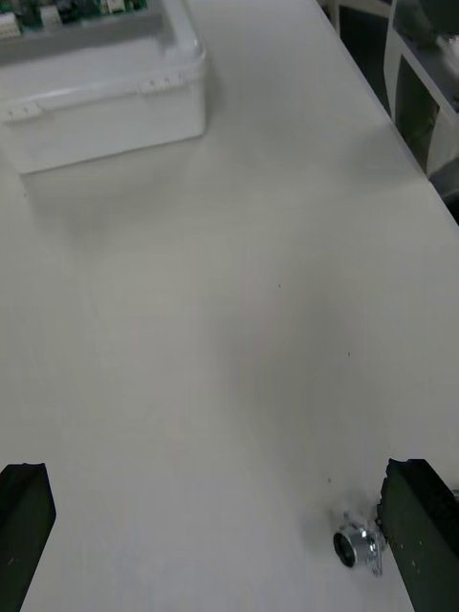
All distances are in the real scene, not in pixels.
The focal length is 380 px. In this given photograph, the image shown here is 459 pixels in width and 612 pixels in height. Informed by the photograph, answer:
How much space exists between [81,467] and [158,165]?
1.123ft

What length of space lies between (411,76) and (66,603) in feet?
1.919

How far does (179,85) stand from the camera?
0.384m

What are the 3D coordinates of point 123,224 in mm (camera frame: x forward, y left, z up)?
(424, 116, 91)

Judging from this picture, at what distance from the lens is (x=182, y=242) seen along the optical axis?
1.351 feet

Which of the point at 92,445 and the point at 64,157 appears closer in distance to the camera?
the point at 92,445

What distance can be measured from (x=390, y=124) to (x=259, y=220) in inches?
9.08

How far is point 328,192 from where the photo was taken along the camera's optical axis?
0.436 m

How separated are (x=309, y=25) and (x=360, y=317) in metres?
0.493

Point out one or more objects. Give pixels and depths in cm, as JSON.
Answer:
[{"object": "metal socket", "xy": [357, 547], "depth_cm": 27.0}]

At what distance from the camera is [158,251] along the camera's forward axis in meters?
0.408

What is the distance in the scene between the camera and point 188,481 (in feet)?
1.025

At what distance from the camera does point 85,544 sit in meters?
0.294

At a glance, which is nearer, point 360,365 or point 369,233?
point 360,365

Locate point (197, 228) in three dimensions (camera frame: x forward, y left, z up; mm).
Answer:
(419, 32, 86)

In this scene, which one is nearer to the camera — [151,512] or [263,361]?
[151,512]

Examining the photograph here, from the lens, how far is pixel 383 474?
12.23 inches

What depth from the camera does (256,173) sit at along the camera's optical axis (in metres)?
0.450
